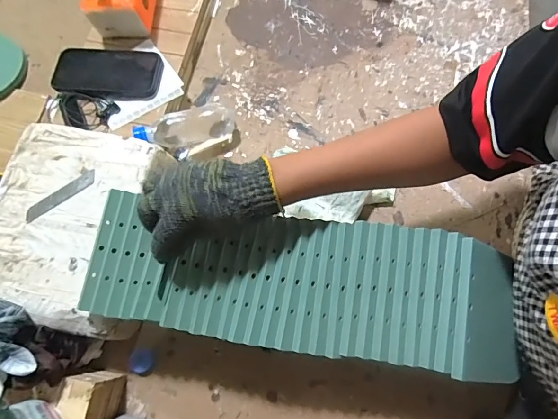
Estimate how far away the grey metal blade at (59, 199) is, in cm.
49.5
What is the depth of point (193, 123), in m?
0.562
